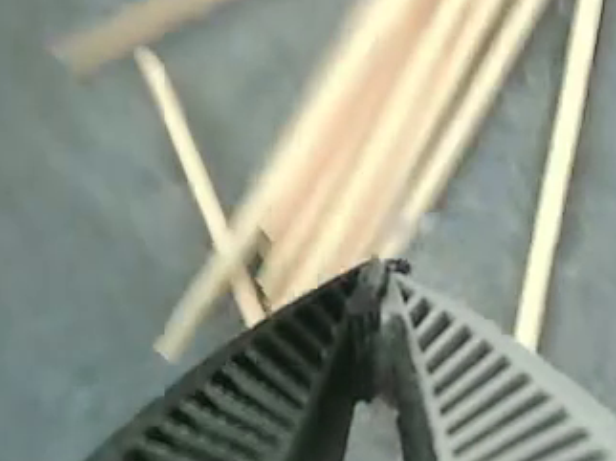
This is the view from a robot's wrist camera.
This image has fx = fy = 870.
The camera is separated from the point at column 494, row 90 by twenty-one centimetres.
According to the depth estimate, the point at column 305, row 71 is twenty-three centimetres from the camera.
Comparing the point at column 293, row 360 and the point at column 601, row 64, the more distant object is the point at column 601, row 64.
